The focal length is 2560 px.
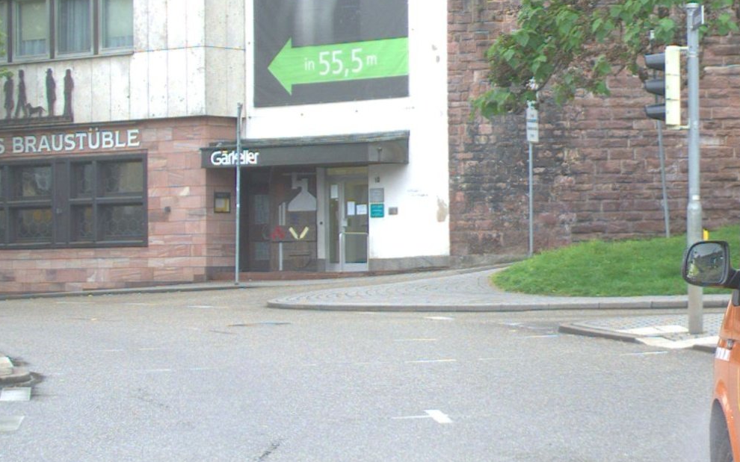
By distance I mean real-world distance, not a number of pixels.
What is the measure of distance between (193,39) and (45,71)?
5.15 metres

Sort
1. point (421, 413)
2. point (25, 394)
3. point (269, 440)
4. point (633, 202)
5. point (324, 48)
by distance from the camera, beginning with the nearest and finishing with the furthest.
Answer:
point (269, 440), point (421, 413), point (25, 394), point (633, 202), point (324, 48)

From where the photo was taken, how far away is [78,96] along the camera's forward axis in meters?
62.0

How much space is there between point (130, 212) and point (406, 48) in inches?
354

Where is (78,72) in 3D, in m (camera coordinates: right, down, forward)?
(-6.99, -3.80, 62.03)

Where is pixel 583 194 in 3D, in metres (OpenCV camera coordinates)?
(4.48, -0.76, 53.69)

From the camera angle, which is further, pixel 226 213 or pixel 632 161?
pixel 226 213

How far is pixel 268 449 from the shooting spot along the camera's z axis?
17170 mm

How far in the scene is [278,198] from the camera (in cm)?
5990

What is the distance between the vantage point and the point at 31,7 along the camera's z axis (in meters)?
63.2

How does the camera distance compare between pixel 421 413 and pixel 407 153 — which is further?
pixel 407 153

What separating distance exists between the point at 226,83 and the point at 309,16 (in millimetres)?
2402

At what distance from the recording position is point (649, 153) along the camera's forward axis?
53.5 m

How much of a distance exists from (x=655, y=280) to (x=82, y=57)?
25945 millimetres

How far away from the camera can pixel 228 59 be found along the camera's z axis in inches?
2312

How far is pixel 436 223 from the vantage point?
56.0 meters

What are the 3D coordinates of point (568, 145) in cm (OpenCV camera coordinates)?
(417, -179, 5382)

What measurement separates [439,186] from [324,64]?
14.6ft

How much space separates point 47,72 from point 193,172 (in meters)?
5.34

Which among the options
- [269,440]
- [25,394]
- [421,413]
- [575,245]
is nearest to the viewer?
[269,440]

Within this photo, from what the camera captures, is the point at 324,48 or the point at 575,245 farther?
the point at 324,48

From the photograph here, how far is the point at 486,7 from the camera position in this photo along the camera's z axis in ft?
179

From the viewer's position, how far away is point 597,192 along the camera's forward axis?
53582 mm
